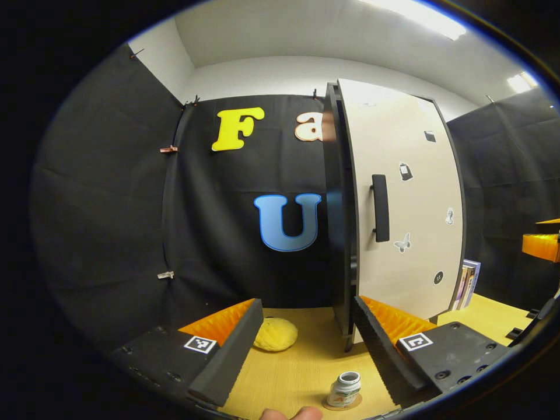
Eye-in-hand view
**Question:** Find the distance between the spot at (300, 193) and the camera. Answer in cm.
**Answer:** around 89.5cm

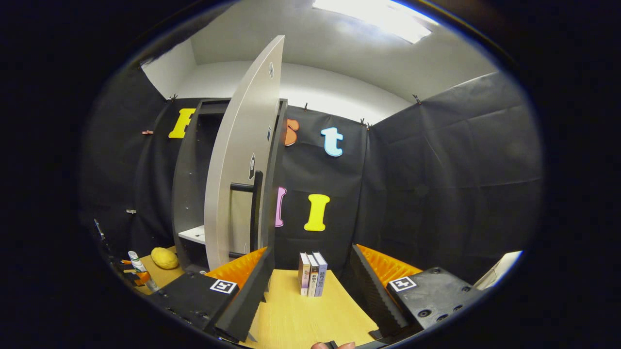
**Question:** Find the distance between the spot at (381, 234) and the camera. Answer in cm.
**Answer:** around 83.8cm

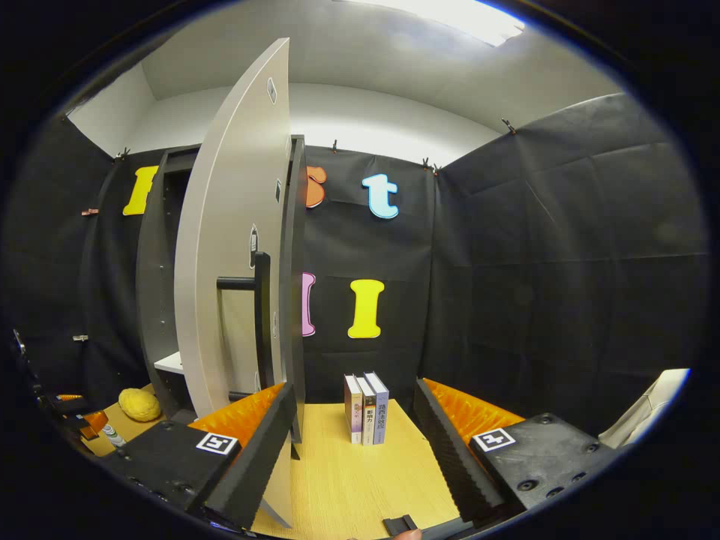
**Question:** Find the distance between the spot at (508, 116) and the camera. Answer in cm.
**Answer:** around 119.7cm

